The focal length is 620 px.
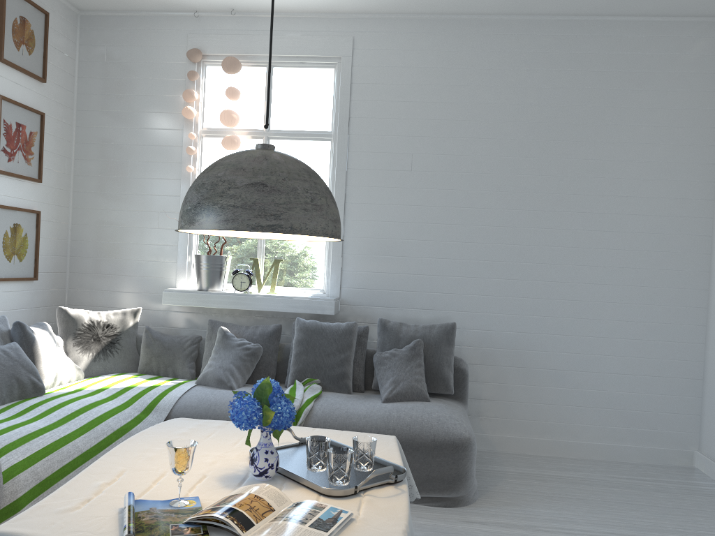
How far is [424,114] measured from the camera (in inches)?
209

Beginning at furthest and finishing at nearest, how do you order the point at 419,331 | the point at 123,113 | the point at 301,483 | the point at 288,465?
the point at 123,113 > the point at 419,331 > the point at 288,465 > the point at 301,483

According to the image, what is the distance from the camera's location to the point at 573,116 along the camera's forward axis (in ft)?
17.0

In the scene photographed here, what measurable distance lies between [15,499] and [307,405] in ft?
6.18

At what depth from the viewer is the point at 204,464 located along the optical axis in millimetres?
2361

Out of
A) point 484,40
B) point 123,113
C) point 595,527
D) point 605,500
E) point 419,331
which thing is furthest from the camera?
point 123,113

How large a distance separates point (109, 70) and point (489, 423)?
460 cm

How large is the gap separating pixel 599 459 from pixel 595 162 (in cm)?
247

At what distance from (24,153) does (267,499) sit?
13.7 feet

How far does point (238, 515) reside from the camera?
1.80 meters

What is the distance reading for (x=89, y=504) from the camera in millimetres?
1933

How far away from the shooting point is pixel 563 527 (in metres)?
3.70

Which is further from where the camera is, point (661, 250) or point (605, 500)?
point (661, 250)

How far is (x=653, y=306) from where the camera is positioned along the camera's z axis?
16.9 feet

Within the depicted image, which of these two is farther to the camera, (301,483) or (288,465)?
(288,465)

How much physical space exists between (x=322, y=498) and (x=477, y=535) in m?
1.81

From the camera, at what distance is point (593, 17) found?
16.8 feet

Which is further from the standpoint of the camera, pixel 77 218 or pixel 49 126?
pixel 77 218

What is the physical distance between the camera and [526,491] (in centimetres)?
430

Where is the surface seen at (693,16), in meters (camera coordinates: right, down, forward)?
(2.74, -2.14, 5.04)

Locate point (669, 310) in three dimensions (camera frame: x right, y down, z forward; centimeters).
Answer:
(258, 26, 512)

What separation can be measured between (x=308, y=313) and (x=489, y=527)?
7.34ft

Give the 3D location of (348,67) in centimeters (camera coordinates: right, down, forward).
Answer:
(-8, -183, 536)
